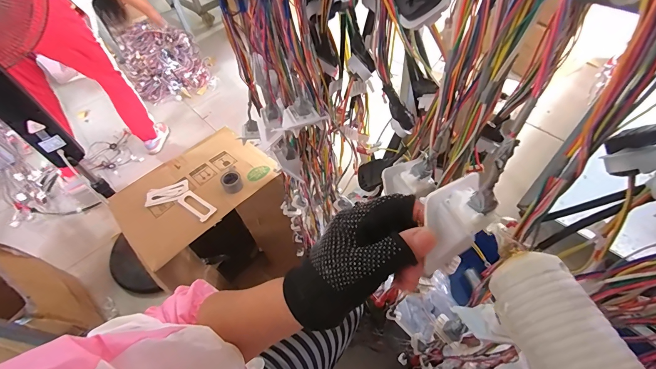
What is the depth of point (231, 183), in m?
0.768
